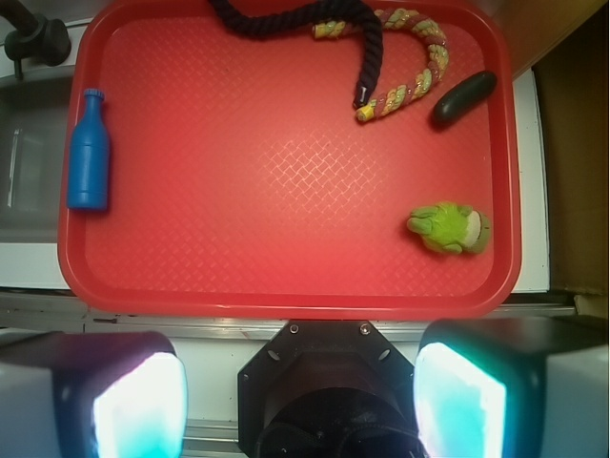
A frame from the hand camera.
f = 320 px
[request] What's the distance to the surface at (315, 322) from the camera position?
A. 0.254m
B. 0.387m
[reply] A
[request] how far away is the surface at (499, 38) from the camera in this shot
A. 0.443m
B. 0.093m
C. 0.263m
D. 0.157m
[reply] C
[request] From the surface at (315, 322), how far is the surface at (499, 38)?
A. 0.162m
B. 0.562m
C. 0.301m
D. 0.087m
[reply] C
